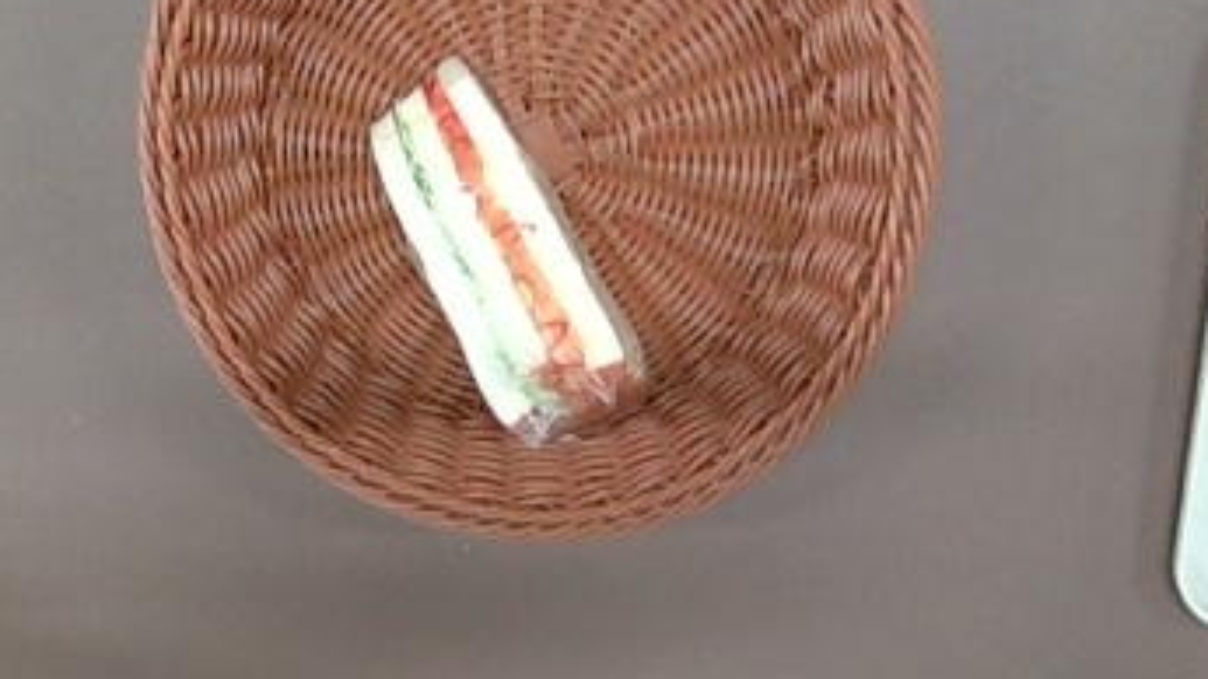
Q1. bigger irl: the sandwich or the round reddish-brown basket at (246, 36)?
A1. The round reddish-brown basket.

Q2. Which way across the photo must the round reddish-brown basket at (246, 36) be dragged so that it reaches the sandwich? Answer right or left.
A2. Right.

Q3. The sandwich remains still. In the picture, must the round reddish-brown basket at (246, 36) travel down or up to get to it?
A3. Down.

